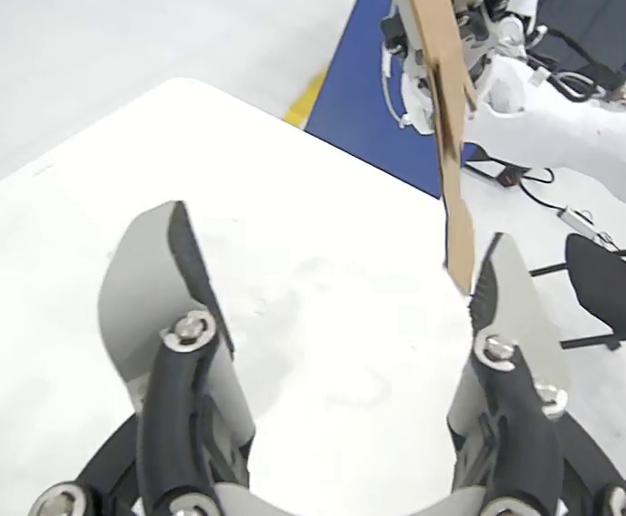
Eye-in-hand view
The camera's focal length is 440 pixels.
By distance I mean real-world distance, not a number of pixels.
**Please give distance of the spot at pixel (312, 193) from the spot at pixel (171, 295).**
0.593 m.

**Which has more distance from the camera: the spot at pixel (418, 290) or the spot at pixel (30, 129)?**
The spot at pixel (30, 129).

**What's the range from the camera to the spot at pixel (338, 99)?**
1.674 m.

